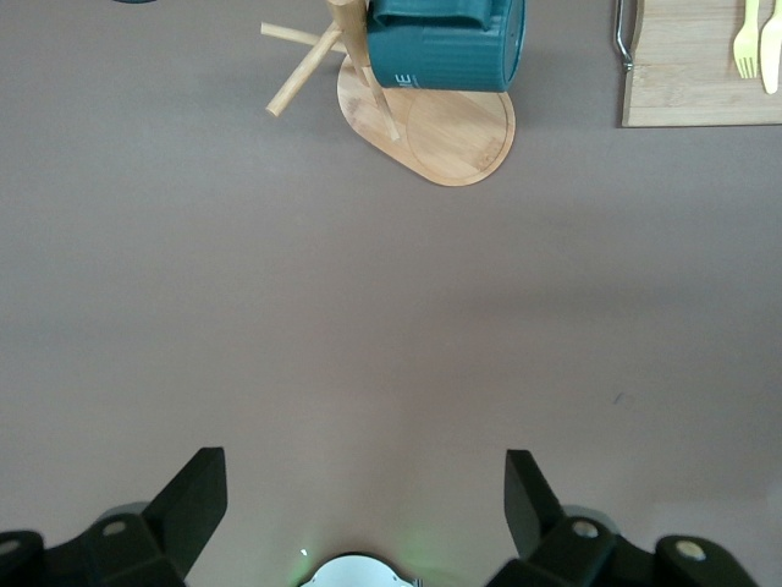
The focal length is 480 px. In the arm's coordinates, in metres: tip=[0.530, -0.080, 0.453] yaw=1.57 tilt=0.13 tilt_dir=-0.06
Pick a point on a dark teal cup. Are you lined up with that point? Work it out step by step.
Dark teal cup: pixel (428, 43)
Spot straight below the gripper: (389, 269)
Offset right in the image ≈ 0.036 m
Offset up in the image ≈ 0.194 m
Image right, in the arm's axes = (cos(yaw), sin(yaw)) = (cos(1.57), sin(1.57)) = (0.001, 1.000)
Image up, in the arm's axes = (-sin(yaw), cos(yaw)) = (-1.000, 0.001)
Move = offset right × image right + offset up × image up = 0.036 × (0.001, 1.000) + 0.194 × (-1.000, 0.001) = (-0.194, 0.036) m
New position = tip + move = (0.530, -0.080) + (-0.194, 0.036) = (0.336, -0.044) m
Distance to move = √((-0.194)² + 0.036²) = 0.197 m
Lined up (within 0.02 m)? 0.197 ≥ 0.02, so no
